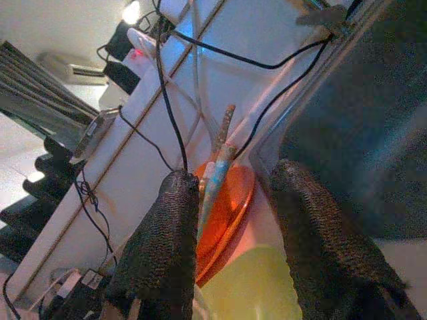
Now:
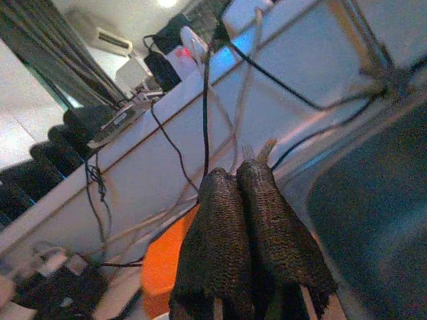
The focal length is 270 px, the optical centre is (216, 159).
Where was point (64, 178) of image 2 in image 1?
[59, 202]
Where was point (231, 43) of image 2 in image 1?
[174, 31]
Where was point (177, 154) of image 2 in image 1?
[156, 149]
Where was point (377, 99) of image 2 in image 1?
[327, 43]
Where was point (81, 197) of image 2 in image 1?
[81, 216]
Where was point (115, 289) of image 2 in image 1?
hidden
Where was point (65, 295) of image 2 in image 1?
[87, 309]
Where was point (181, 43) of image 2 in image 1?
[132, 46]
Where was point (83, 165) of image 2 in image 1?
[73, 183]
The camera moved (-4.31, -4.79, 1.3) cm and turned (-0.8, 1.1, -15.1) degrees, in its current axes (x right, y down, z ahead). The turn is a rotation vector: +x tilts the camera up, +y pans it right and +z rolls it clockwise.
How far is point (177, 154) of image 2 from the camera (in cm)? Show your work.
Match in image 1: (156, 149)
Lens distortion: small
Corrected for the turn = (156, 149) rotated by (0.8, -1.1, 15.1) degrees = (156, 129)
Shift in y = 129 − 154 = -25 px
Pixels from centre = 129 − 159 = -30 px
Depth = (focal length × move down − pixels from centre × move ahead) / shift = (270 × (-4.79) − (-30) × 1.3) / (-25) = (-1293.3 − (-39)) / (-25) = -1254.3 / (-25) = 50.2 cm
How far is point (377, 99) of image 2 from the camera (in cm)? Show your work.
Match in image 1: (327, 43)
Lens distortion: small
Corrected for the turn = (327, 43) rotated by (0.8, -1.1, 15.1) degrees = (348, 72)
Shift in x = 348 − 377 = -29 px
Pixels from centre = 348 − 216 = 132 px
Depth = (focal length × move right − pixels from centre × move ahead) / shift = (270 × (-4.31) − 132 × 1.3) / (-29) = (-1163.7 − 171.6) / (-29) = -1335.3 / (-29) = 46.0 cm
